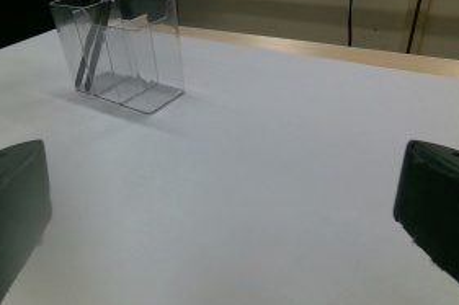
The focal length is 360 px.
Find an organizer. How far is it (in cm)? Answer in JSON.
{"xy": [129, 56], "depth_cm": 32.0}
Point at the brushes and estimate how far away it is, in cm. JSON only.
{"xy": [103, 13], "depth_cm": 36.8}
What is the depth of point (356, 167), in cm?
25.1
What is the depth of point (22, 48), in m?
0.582
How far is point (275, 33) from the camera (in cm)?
158.6
